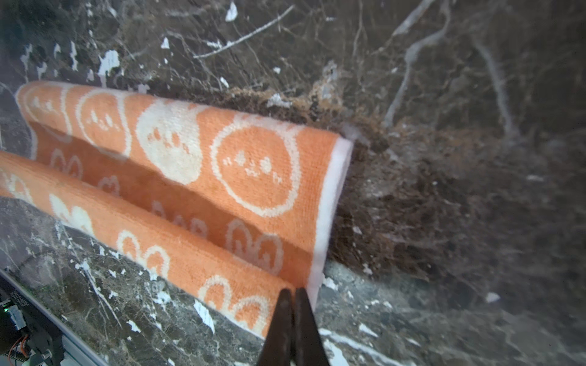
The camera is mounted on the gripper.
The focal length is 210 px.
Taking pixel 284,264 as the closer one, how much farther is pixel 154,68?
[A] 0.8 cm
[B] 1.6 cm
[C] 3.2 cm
C
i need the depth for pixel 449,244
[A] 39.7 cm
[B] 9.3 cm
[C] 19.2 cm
B
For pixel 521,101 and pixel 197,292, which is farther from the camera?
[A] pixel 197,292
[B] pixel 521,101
A
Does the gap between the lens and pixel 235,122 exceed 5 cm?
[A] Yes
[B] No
A
